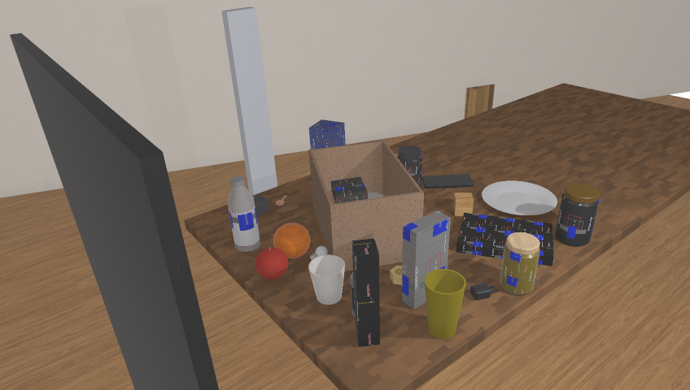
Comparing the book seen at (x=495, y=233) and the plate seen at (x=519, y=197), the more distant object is the plate.
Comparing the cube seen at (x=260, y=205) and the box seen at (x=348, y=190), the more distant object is the cube.
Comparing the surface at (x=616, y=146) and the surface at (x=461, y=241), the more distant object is the surface at (x=616, y=146).
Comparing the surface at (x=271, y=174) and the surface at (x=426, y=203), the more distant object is the surface at (x=271, y=174).
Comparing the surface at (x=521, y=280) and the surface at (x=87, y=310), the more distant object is the surface at (x=87, y=310).
